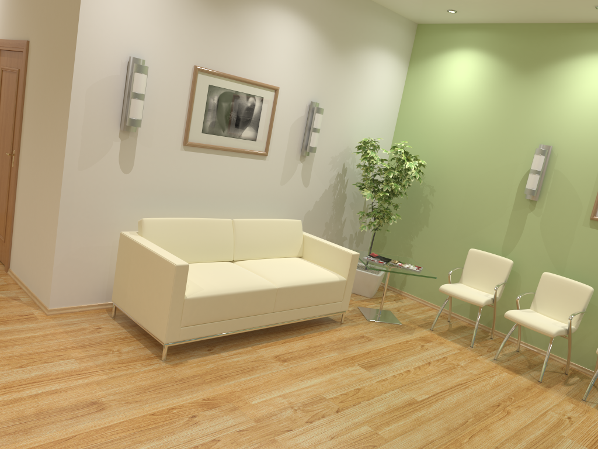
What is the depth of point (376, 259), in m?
5.508
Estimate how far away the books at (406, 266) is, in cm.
547.3
